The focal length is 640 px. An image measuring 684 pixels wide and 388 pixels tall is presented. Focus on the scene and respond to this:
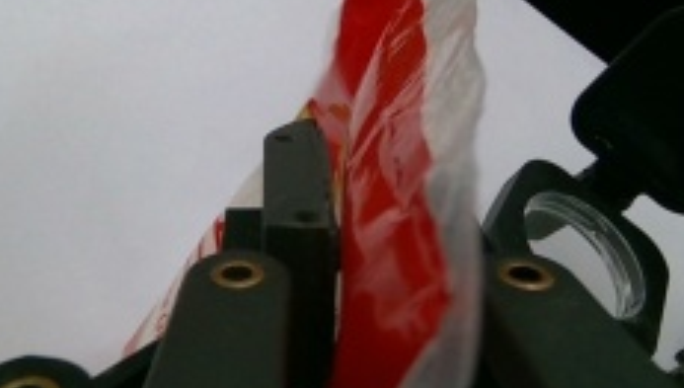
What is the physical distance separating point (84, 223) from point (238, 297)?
0.210m

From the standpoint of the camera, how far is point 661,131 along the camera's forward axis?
27.1cm

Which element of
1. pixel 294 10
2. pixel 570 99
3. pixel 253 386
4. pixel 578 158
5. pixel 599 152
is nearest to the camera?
pixel 253 386

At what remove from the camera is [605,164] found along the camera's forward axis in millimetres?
286

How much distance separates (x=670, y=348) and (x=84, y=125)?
332 millimetres

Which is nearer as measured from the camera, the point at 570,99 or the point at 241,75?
the point at 241,75

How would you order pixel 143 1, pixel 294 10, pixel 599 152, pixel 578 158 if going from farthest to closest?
pixel 578 158 → pixel 294 10 → pixel 143 1 → pixel 599 152

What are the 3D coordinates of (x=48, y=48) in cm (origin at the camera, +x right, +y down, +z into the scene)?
(-14.5, -7.2, 30.1)

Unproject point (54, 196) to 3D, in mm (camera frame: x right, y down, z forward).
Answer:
(-121, 1, 259)

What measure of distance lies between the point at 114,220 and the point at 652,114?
225mm

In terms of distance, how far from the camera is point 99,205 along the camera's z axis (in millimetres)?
266

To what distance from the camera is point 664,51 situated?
0.847 feet

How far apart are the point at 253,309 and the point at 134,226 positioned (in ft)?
0.704

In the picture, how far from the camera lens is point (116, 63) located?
1.031ft

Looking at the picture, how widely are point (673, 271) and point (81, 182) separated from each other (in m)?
0.349

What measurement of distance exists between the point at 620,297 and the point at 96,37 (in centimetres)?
27.2

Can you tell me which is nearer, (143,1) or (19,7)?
(19,7)

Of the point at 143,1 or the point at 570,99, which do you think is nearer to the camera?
the point at 143,1

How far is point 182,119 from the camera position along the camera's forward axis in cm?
31.3

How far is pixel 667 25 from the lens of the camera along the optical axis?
254 millimetres

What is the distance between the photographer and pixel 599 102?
0.274 m

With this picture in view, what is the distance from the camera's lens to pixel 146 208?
0.907ft

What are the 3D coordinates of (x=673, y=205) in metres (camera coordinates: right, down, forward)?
(0.137, 0.004, 0.283)
